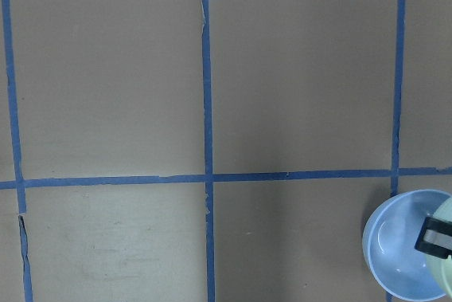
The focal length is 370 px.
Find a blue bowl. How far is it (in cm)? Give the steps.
Pixel: (398, 266)
Endpoints: (401, 298), (408, 192)
Apparent size = sqrt((408 - 401)**2 + (298 - 192)**2) = 106 px
Real size ~ 12.8 cm
Depth = focal length * real size / apparent size = 370 * 12.8 / 106 = 44.7 cm
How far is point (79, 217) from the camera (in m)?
0.481
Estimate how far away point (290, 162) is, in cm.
47.5
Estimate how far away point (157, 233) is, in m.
0.484
